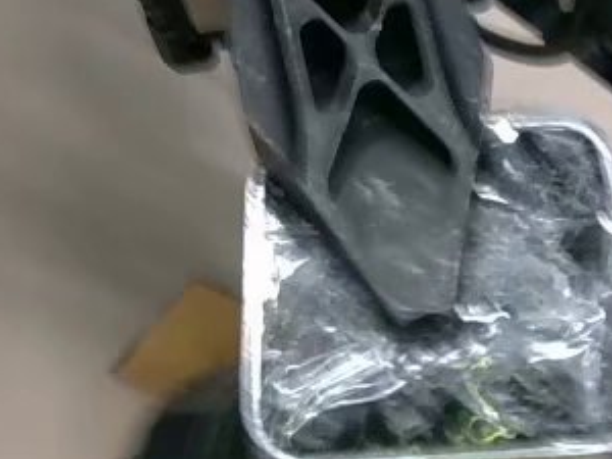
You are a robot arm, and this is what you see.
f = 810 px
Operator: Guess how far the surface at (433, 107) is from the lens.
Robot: The depth is 9.1 centimeters.
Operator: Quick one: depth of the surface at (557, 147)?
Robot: Roughly 9.5 centimeters.
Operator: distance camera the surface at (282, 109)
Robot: I'd estimate 9.2 centimeters.
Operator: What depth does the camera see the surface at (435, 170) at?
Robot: 9.2 centimeters.
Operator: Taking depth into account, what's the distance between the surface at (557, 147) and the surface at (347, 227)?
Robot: Just about 2.7 centimeters.
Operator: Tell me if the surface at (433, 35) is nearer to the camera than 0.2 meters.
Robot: yes
